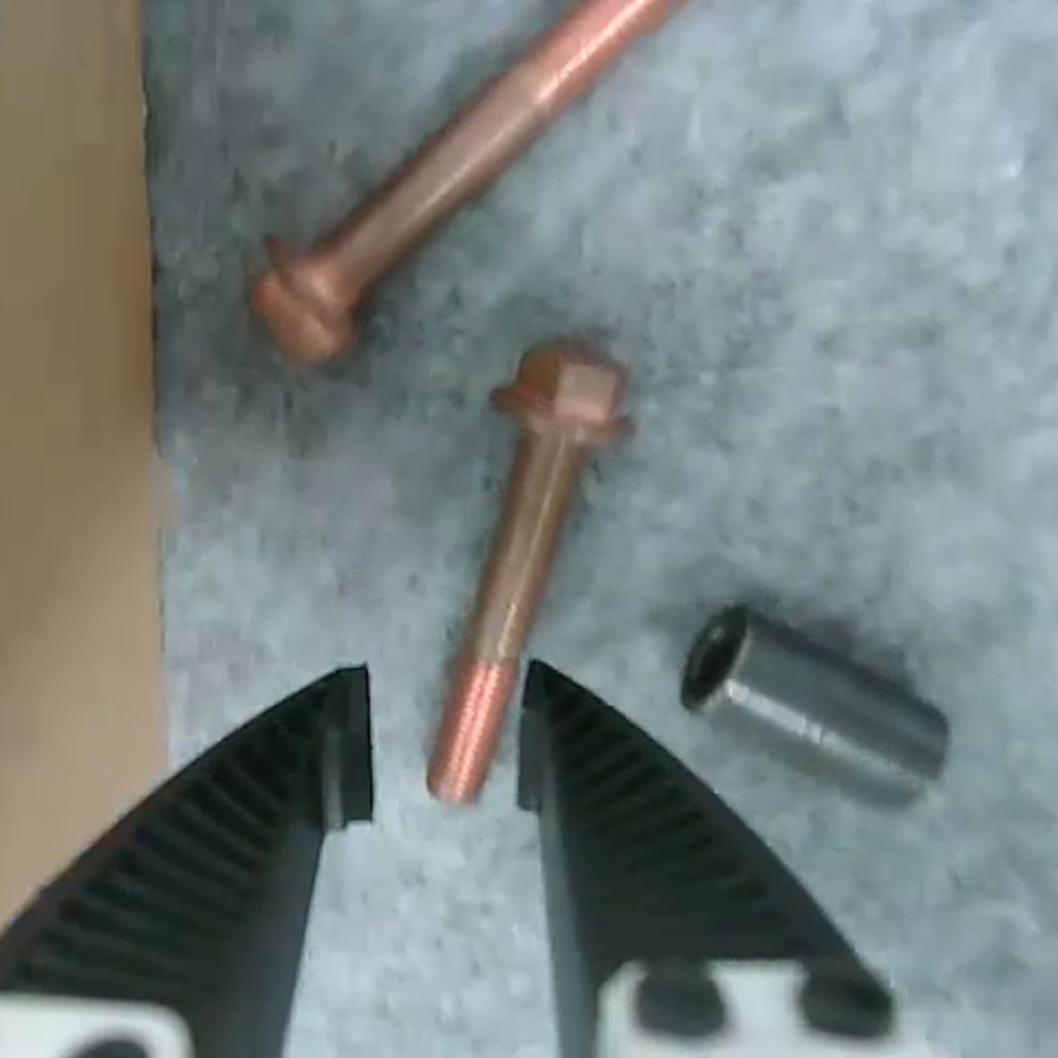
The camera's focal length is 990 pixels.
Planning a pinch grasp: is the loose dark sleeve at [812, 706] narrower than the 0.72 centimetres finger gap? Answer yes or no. no
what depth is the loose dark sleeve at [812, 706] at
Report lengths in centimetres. The depth is 14.2 centimetres.
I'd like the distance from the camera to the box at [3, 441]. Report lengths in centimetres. Roughly 11.3 centimetres.
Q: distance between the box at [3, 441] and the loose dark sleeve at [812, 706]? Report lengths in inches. My estimate is 4.4 inches.
